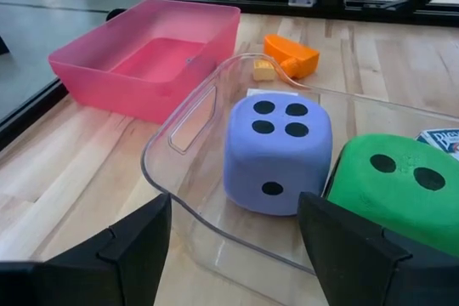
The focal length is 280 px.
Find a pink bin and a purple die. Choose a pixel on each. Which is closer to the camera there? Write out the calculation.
Pink bin: pixel (130, 68), depth ≈ 46.3 cm
Purple die: pixel (278, 150), depth ≈ 19.5 cm
Depths: 19.5 < 46.3
Closer to the camera: purple die
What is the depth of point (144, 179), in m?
0.29
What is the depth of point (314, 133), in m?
0.20
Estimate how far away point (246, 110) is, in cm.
22.5
